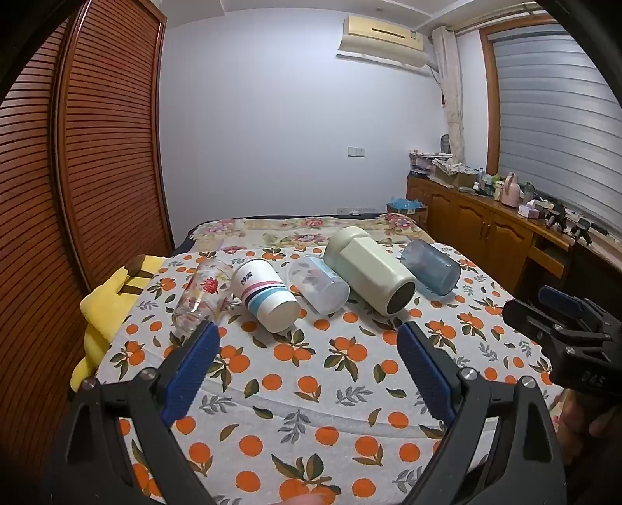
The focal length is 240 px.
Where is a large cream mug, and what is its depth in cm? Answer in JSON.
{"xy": [369, 267], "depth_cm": 30.9}
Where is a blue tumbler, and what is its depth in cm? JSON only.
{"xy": [430, 265], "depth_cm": 35.4}
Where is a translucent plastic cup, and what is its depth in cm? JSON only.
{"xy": [318, 283], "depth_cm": 30.7}
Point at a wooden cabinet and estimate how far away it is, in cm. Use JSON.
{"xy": [485, 221], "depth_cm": 127.0}
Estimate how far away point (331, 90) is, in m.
1.773
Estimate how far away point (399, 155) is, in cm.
212.9
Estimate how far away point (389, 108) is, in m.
1.896
